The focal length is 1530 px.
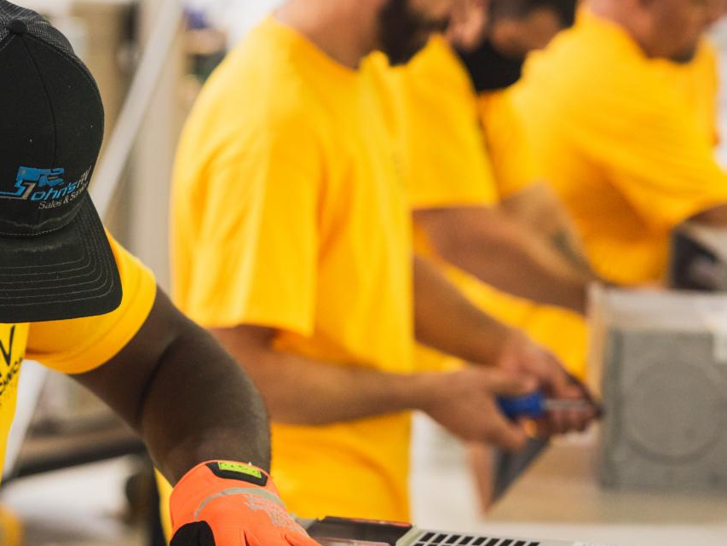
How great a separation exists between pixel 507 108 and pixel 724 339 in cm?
89

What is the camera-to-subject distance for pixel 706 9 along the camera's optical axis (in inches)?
135

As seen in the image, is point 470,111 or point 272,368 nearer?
point 272,368

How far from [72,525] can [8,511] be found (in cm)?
28

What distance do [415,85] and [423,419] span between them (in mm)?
1405

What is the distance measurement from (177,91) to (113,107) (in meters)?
0.32

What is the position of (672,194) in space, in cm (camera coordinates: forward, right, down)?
(316, 63, -16)

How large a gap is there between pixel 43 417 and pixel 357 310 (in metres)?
2.62

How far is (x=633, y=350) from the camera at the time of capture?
86.1 inches

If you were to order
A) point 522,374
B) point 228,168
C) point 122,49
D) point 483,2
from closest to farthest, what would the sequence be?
point 228,168 < point 522,374 < point 483,2 < point 122,49

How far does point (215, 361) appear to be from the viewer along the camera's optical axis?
1.59m

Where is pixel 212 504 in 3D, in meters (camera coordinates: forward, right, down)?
(1.33, -0.13, 0.20)

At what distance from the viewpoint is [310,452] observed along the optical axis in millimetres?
2057

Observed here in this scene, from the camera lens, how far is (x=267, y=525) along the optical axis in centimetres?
126

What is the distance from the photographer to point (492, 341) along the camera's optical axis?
2420 mm

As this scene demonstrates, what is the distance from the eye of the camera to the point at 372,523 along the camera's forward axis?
1.36m

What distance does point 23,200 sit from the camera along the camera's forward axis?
1.14m

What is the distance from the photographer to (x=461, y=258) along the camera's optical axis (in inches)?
110

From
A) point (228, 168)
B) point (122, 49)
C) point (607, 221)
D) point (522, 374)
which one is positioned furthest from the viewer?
point (122, 49)

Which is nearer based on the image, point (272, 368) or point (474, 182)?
point (272, 368)

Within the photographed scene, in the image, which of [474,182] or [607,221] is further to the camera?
[607,221]

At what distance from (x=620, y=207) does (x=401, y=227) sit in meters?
1.31

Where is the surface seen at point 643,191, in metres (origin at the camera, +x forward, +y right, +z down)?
(3.17, 0.57, -0.17)
